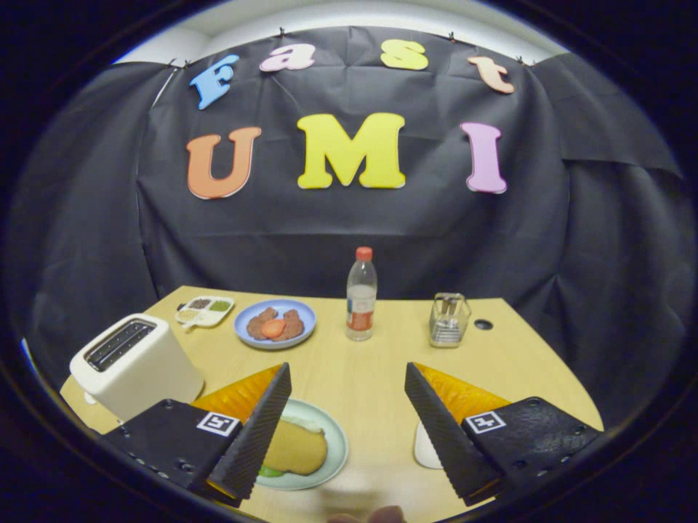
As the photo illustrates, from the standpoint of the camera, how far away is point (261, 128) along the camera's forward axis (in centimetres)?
67.5

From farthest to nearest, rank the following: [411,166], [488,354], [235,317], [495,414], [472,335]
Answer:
[411,166] → [235,317] → [472,335] → [488,354] → [495,414]

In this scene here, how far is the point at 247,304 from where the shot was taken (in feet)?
2.186

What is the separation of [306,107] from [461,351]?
3.179 feet

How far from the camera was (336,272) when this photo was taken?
0.816 metres

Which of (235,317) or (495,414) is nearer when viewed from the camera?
(495,414)

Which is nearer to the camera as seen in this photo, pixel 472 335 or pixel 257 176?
pixel 472 335

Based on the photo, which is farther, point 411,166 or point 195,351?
point 411,166

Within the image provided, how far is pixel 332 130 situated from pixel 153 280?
1046mm

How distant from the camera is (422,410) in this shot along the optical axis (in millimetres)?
98

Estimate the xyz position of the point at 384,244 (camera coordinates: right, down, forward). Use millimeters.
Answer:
(120, -66, 777)

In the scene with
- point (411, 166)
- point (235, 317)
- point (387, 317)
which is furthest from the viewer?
point (411, 166)

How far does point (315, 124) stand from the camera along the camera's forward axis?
0.667 metres

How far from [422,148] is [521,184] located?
0.416 meters

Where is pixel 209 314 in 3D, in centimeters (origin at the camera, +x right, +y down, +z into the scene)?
(-39.1, 16.9, 55.7)

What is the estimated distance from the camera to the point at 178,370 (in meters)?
0.250

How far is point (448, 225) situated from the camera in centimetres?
74.3

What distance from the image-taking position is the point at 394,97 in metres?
0.609

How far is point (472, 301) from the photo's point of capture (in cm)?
67.7

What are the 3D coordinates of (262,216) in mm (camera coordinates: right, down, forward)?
(-303, -183, 767)

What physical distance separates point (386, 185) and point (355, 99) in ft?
1.291

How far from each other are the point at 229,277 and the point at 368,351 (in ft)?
2.110

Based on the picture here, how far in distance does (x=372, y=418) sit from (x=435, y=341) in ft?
0.814
